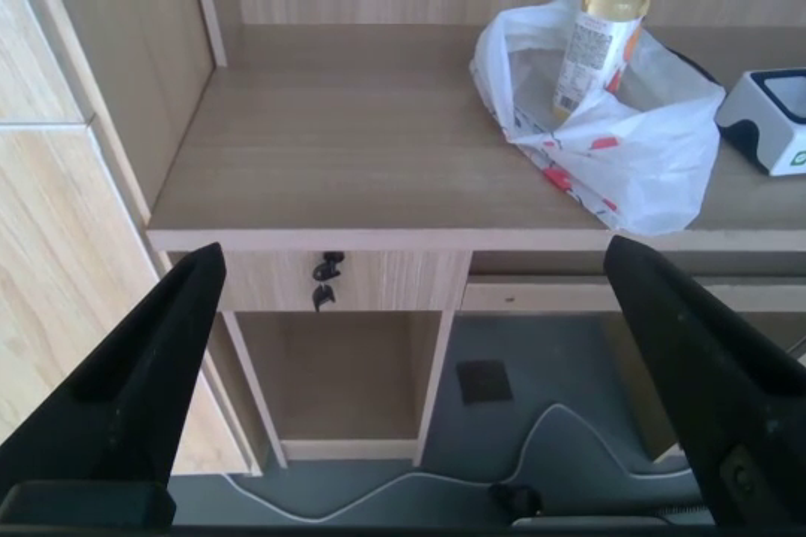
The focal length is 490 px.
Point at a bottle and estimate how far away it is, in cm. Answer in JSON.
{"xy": [603, 39], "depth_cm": 51.4}
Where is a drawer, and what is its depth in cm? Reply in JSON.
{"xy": [388, 281], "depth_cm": 54.5}
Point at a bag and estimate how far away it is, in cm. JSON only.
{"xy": [627, 157], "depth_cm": 44.1}
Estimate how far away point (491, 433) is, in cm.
105.7
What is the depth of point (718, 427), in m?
0.087
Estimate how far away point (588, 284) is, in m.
0.561
